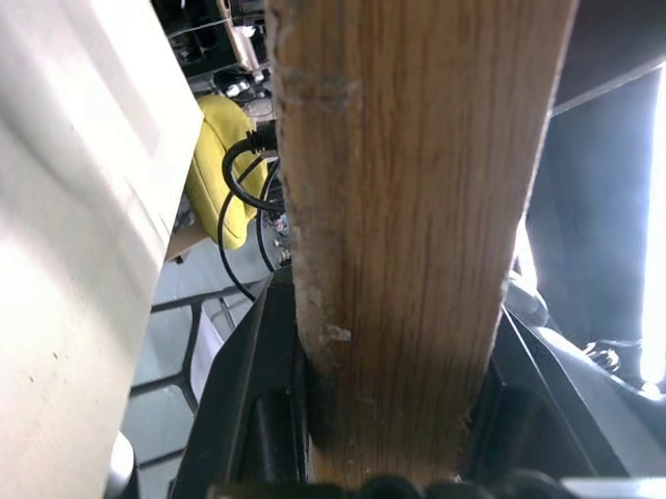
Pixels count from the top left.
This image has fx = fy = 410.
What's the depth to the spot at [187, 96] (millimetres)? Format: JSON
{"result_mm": 563}
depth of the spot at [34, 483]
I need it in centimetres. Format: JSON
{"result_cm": 15}
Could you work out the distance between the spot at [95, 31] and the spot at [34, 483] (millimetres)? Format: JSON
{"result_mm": 341}
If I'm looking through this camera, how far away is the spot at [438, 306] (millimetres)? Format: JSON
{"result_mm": 55}
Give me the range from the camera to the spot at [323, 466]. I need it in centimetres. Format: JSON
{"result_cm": 7}
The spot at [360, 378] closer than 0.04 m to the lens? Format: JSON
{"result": false}
